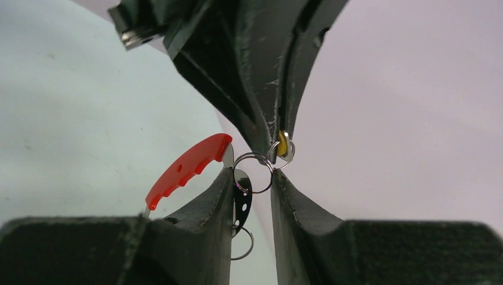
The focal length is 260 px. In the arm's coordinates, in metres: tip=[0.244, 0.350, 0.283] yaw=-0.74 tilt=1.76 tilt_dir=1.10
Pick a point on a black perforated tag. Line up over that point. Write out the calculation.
Black perforated tag: pixel (241, 202)
Where the gripper would land: below the image
Gap right in the image ≈ 0.000 m
Gap up in the image ≈ -0.021 m (measured parallel to the ground, though from here the point appears above the landing spot)
Image right, in the arm's axes = (cos(yaw), sin(yaw)) = (cos(-0.74), sin(-0.74)) = (0.738, -0.674)
Image up, in the arm's axes = (-sin(yaw), cos(yaw)) = (0.674, 0.738)
Move = gap right * image right + gap up * image up = 0.000 * (0.738, -0.674) + (-0.021) * (0.674, 0.738) = (-0.014, -0.015) m
Goal = tip + move = (0.244, 0.350) + (-0.014, -0.015) = (0.230, 0.335) m
Distance to move = sqrt((-0.014)^2 + (-0.015)^2) = 0.021 m
Already lined up (within 0.02 m)? 0.021 >= 0.02, so no
